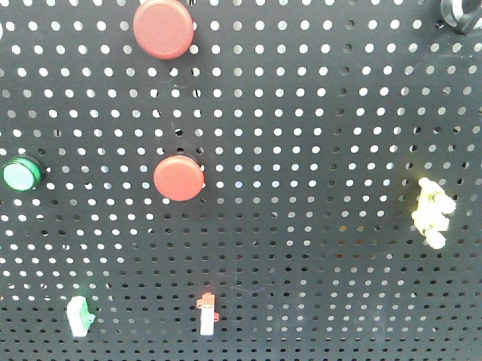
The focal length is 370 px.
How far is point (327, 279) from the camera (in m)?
0.365
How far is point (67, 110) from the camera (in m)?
0.286
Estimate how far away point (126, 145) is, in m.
0.298
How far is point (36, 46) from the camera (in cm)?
26.4
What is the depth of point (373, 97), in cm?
28.5
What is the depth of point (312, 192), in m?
0.320
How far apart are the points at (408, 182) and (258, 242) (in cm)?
14.2
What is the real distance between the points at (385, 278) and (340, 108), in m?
0.182
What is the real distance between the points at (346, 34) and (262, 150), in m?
0.105
